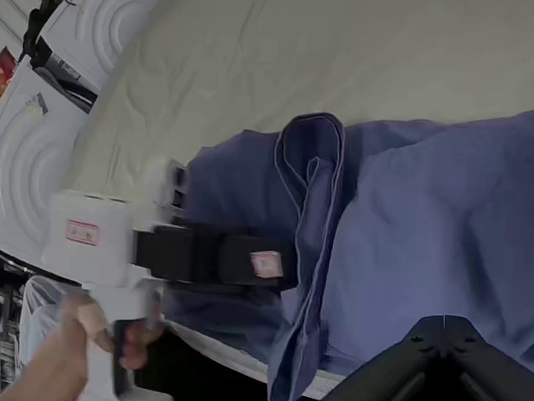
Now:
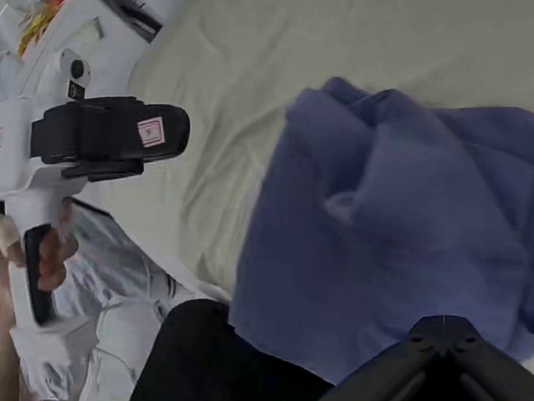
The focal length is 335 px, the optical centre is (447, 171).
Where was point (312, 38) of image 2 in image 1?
[205, 95]
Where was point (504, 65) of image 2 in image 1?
[328, 91]
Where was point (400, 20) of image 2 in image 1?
[264, 69]
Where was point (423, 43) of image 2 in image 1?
[277, 86]
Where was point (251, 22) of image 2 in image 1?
[164, 86]
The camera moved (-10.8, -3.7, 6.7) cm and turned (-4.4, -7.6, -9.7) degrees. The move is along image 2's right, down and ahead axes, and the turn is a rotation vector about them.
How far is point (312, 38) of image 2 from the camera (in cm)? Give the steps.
Same point in image 1: (205, 95)
Lens distortion: too large to triangulate
Depth by eye ≈ 36.0 cm
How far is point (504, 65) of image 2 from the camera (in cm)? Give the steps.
Same point in image 1: (328, 91)
Lens distortion: too large to triangulate
Depth by eye ≈ 26.2 cm
